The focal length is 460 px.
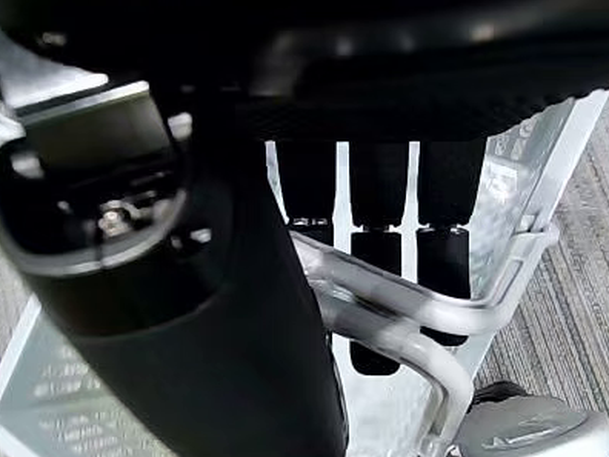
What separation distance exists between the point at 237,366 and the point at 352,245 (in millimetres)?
95

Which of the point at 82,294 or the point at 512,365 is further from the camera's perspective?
the point at 512,365

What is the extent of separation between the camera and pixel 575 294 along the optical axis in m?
0.569

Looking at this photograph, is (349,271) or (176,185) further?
(349,271)

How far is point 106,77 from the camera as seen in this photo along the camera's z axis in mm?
51

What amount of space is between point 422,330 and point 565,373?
1.807 ft

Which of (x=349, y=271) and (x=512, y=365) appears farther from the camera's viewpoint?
(x=512, y=365)

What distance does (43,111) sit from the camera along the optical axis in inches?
2.03

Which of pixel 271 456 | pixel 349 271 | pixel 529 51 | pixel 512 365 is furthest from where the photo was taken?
pixel 512 365

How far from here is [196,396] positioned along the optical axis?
6.3cm

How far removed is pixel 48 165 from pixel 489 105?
0.051 metres

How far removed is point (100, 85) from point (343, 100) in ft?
0.082

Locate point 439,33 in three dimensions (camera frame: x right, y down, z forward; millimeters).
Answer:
(14, -19, 48)

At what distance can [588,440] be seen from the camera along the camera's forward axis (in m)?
0.225

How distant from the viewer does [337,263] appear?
0.106 meters

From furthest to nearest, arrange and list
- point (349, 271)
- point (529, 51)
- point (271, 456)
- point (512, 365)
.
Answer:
point (512, 365), point (349, 271), point (271, 456), point (529, 51)

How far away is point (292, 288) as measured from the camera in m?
0.064

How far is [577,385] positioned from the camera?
0.536 metres

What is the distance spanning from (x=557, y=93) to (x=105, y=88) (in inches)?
1.97

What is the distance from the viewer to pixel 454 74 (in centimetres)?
5.2

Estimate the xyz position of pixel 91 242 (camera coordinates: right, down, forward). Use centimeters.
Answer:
(-2.2, 0.2, 5.1)

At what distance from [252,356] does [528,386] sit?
59.7cm

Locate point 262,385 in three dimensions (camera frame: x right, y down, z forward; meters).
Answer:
(-0.006, 0.022, 0.065)
